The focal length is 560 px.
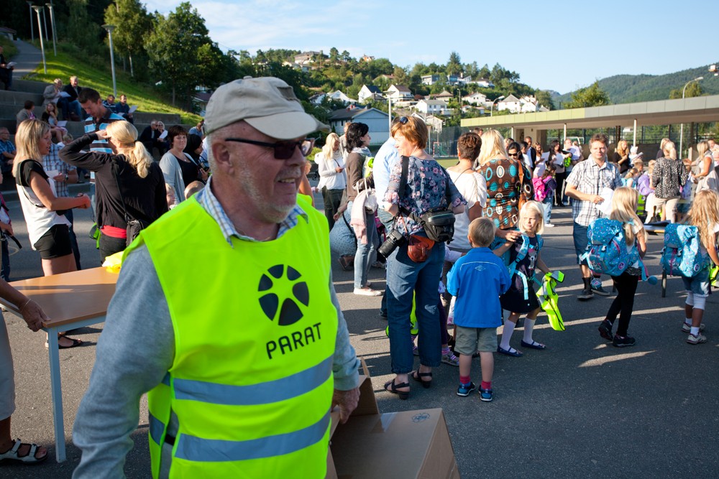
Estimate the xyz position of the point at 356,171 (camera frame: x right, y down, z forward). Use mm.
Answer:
(-41, -874, 7207)

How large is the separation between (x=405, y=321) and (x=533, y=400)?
1144 mm

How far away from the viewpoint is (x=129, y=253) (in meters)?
1.55

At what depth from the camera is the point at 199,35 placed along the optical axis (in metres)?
52.8

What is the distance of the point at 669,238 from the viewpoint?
554 cm

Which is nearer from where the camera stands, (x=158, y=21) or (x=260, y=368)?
(x=260, y=368)

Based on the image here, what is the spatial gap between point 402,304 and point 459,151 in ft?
5.64

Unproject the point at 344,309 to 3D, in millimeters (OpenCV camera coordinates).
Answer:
(-169, 801, 6469)

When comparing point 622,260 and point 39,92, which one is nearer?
point 622,260

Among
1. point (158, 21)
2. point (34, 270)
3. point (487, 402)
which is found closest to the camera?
point (487, 402)

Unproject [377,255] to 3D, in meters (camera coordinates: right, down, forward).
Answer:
(0.25, 0.22, 7.69)

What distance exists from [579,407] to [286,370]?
10.7 feet

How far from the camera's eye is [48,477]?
10.9 feet

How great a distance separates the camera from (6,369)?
3320 mm

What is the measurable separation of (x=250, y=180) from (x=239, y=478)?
84 cm

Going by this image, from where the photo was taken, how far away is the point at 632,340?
5387 millimetres

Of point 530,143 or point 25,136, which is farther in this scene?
point 530,143

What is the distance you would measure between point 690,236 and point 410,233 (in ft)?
10.1

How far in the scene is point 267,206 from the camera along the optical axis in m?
1.65

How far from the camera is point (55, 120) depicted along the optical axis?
16.1 metres

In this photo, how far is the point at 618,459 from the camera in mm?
3467

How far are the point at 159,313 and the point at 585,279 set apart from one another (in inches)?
247

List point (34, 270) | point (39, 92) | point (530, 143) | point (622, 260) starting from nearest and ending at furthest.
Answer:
point (622, 260) < point (34, 270) < point (530, 143) < point (39, 92)
